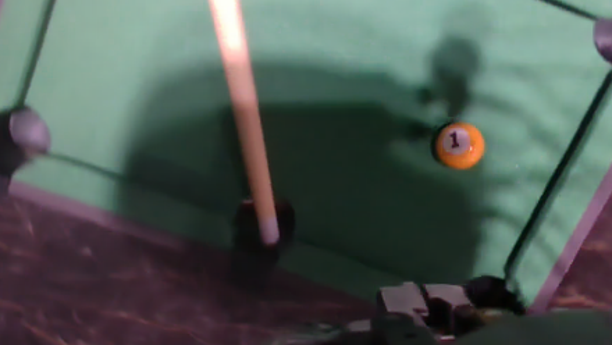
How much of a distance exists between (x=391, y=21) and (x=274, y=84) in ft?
0.237

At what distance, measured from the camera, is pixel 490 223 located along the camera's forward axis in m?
0.374

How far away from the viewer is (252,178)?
34.5 cm

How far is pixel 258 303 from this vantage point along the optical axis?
1.475 feet

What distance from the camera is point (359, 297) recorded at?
14.30 inches

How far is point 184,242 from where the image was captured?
1.161 ft

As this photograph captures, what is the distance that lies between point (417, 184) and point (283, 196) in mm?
79

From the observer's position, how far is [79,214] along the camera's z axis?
1.138ft

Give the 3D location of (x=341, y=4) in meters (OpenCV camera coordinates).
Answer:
(0.019, -0.090, 0.337)

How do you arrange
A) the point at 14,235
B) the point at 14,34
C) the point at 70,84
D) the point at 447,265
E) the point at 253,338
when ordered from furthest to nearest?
the point at 253,338, the point at 14,235, the point at 447,265, the point at 70,84, the point at 14,34

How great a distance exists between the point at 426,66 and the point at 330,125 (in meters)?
0.063

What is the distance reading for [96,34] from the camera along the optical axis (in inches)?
13.23

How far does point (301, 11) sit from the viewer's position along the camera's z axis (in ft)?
1.105

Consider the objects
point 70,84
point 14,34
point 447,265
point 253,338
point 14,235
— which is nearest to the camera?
point 14,34

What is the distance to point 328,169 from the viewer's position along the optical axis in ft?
1.186

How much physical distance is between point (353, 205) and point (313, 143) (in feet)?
0.143

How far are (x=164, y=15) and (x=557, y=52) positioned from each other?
21.5 centimetres

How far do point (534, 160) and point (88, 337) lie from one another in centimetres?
32.5

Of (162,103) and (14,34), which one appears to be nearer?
(14,34)

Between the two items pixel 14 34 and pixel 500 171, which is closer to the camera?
pixel 14 34

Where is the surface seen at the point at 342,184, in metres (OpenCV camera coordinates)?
(0.021, 0.007, 0.364)

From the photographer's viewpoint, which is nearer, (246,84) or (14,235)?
(246,84)

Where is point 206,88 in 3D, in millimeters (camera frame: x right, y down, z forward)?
(-55, -47, 347)
